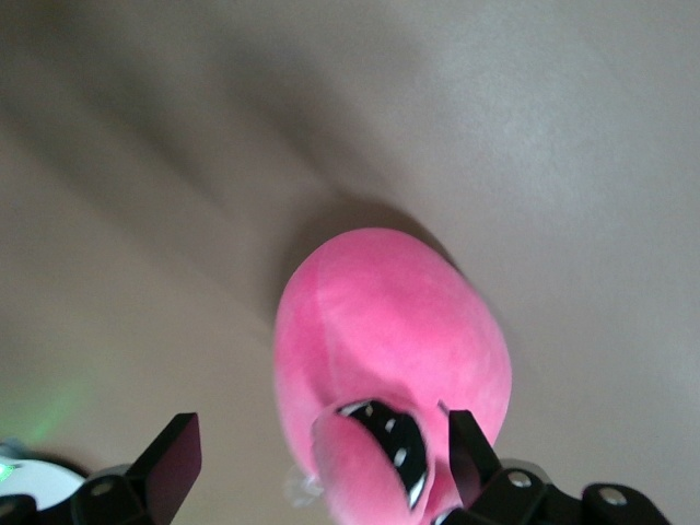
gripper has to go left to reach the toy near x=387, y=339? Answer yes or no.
No
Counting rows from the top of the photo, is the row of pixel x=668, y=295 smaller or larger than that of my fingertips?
Smaller
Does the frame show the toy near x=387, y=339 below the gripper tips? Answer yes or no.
No
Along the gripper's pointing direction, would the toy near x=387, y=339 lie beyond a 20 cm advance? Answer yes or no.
No
